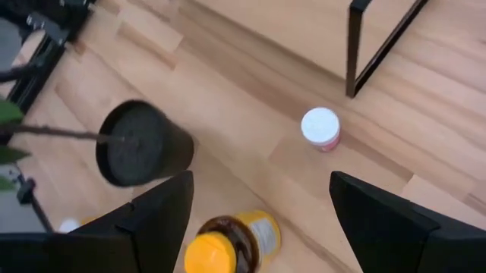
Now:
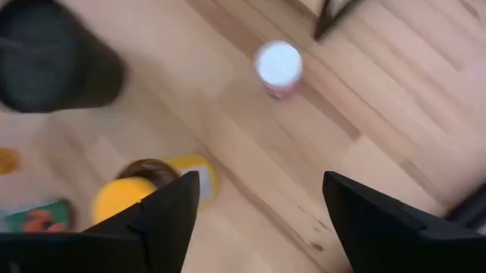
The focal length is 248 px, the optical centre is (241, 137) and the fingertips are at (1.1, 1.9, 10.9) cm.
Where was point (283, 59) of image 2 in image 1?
[323, 122]
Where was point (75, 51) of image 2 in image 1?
[162, 138]
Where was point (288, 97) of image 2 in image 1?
[333, 148]
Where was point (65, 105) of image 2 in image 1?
[154, 178]
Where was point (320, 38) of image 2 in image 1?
[355, 95]
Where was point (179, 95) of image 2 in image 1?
[237, 158]
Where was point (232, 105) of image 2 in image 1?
[284, 162]
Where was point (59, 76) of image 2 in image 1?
[149, 157]
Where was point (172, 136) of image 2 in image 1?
[235, 195]
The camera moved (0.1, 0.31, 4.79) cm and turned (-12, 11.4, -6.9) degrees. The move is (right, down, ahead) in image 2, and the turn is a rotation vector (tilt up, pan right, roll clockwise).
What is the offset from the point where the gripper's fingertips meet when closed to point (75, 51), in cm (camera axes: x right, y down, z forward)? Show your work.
Same point in image 1: (162, 138)
Lens distortion: small, but the parallax is too slight for a reliable depth
Depth by eye ~ 24.1 cm
Right of the camera ~ -16.4 cm
Down from the camera ~ -8.4 cm
From the fingertips = (right, down, depth) - fingertips = (-16.4, -8.4, 24.1) - (1.1, 1.9, 10.9) = (-17.5, -10.3, 13.2) cm
Would closing now pinch that exact spot? no
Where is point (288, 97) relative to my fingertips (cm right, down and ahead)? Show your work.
Same point in image 1: (333, 148)
Lens distortion: small
Without the rotation = (333, 148) rotated by (12, -11.4, 6.9) degrees = (282, 104)
Disparity in y = 104 - 97 = 7 px, too small to triangulate
Depth by eye ~ 29.0 cm
Right of the camera = (x - centre x) * depth / focal length = (288 - 241) * 29.0 / 248 = 5.5 cm
Down from the camera = (y - centre y) * depth / focal length = (97 - 137) * 29.0 / 248 = -4.7 cm
From the fingertips = (right, down, depth) - fingertips = (5.5, -4.7, 29.0) - (1.1, 1.9, 10.9) = (4.4, -6.6, 18.1) cm
Would closing now pinch that exact spot? no
